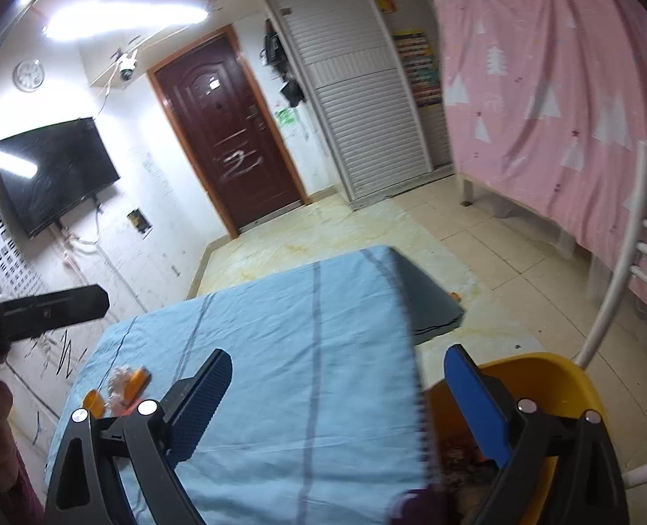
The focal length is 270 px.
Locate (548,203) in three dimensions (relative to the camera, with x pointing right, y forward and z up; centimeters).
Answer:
(99.9, 88.4, 28.4)

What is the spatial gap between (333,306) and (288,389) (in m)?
0.089

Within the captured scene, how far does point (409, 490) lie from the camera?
0.344 feet

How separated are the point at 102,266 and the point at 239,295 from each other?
1391 millimetres

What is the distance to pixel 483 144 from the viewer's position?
1.198 meters

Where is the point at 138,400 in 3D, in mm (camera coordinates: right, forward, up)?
(-223, 237, -158)

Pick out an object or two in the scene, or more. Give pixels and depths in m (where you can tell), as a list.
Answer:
- TV [51,170]
- white shuttered cabinet [356,90]: 1.700 m
- white slatted chair [620,275]
- white wad [122,384]: 0.236 m
- yellow trash bin [551,382]: 0.211 m
- brown door [228,130]: 2.243 m

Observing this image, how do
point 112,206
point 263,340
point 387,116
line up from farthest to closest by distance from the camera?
point 387,116, point 112,206, point 263,340

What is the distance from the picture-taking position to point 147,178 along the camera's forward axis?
6.285 ft

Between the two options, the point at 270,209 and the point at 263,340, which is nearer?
the point at 263,340

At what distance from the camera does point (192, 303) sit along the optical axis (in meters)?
0.362

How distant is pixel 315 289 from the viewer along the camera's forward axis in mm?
281

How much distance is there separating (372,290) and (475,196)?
1.833 metres

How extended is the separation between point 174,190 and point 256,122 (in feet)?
3.419

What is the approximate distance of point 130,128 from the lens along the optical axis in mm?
1759

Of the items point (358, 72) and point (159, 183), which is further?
point (159, 183)

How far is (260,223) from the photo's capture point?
275.1cm

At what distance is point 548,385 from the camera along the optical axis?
217 millimetres
